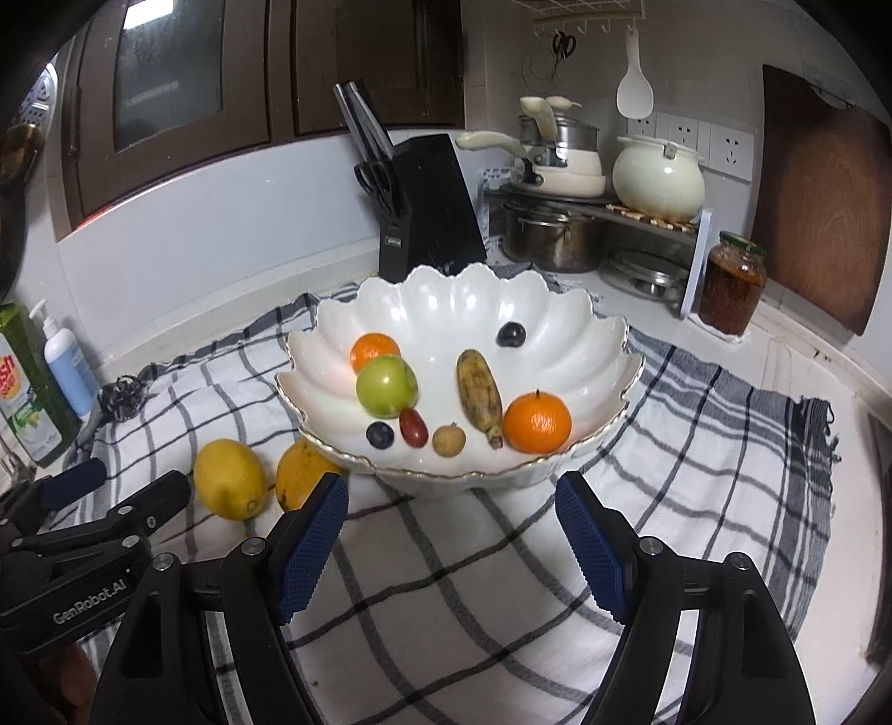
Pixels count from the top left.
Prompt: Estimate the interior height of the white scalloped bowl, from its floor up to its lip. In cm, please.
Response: 6.3

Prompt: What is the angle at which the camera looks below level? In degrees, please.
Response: 35

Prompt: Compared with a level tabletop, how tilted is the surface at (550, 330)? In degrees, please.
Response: 50

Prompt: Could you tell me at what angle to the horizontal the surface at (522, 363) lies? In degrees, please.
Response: 10

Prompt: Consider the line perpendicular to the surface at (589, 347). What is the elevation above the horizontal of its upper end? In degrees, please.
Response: 33

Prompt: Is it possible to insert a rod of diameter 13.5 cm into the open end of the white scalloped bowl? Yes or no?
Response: yes

